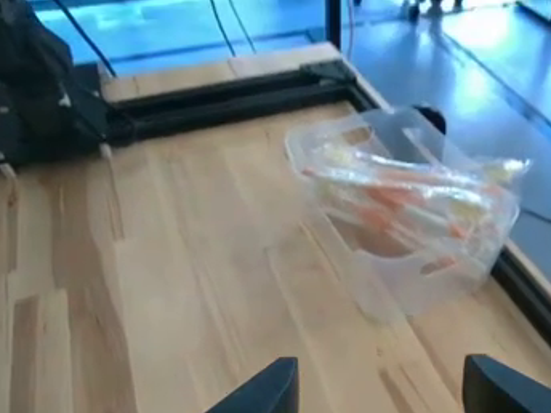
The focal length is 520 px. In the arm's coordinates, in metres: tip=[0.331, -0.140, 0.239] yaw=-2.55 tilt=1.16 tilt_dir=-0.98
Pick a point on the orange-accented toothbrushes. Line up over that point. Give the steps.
Orange-accented toothbrushes: pixel (402, 199)
Where the gripper would land: below the picture
Error right in the picture ≈ 0.037 m
Error up in the picture ≈ 0.283 m
Picture right, in the arm's axes = (cos(yaw), sin(yaw)) = (cos(-2.55), sin(-2.55)) = (-0.830, -0.558)
Picture up, in the arm's axes = (-sin(yaw), cos(yaw)) = (0.558, -0.830)
Move = error right * picture right + error up * picture up = 0.037 * (-0.830, -0.558) + 0.283 * (0.558, -0.830) = (0.127, -0.256) m
Goal = tip + move = (0.331, -0.140) + (0.127, -0.256) = (0.458, -0.396) m
Distance to move = sqrt(0.127^2 + (-0.256)^2) = 0.286 m
Already lined up (within 0.02 m)? 0.286 >= 0.02, so no
